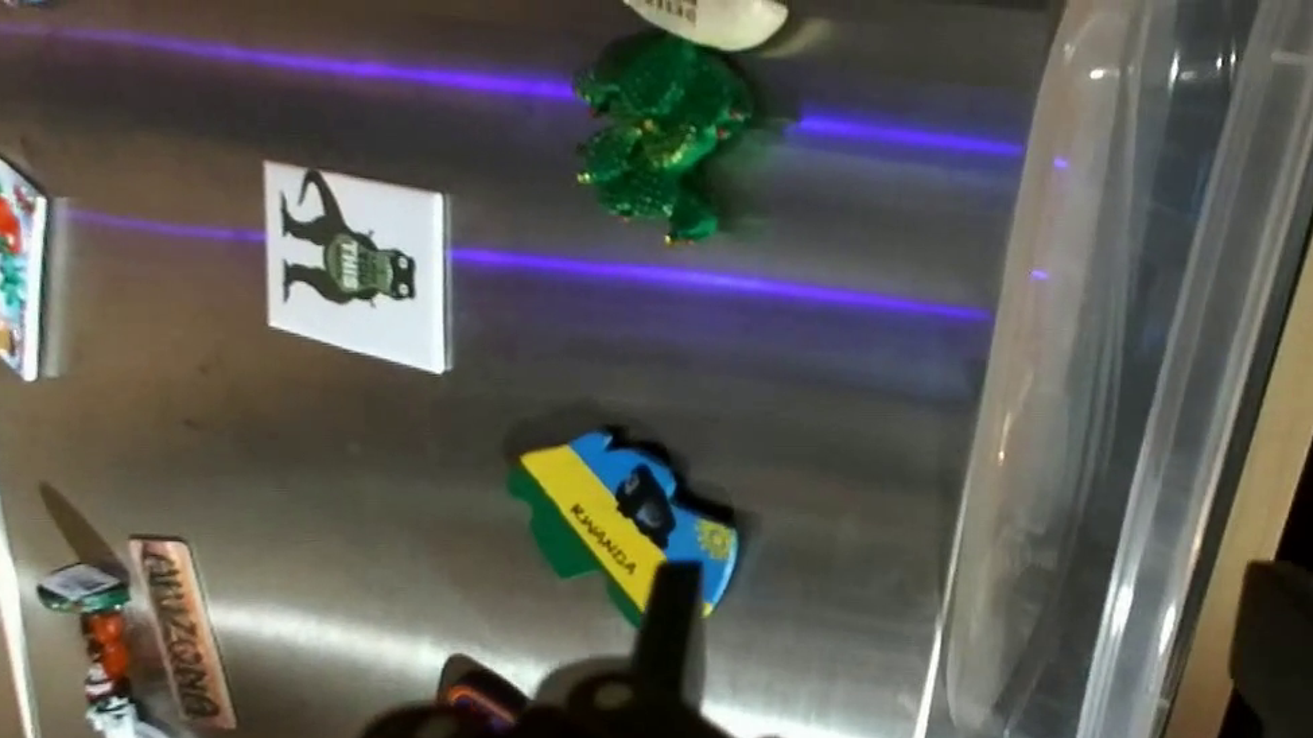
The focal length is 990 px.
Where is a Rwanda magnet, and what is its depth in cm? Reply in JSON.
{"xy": [628, 519], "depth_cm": 27.1}
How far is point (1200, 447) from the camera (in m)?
0.177
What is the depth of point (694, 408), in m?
0.260
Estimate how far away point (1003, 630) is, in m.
0.244
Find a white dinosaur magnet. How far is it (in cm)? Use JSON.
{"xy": [358, 264], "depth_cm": 29.7}
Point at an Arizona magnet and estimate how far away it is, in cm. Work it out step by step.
Location: (186, 632)
Endpoints: (154, 535), (207, 730)
Apparent size = sqrt((207 - 154)^2 + (730 - 535)^2) = 202 px
True size: about 8.8 cm
Depth = focal length * true size / apparent size = 990 * 8.8 / 202 = 43.1 cm
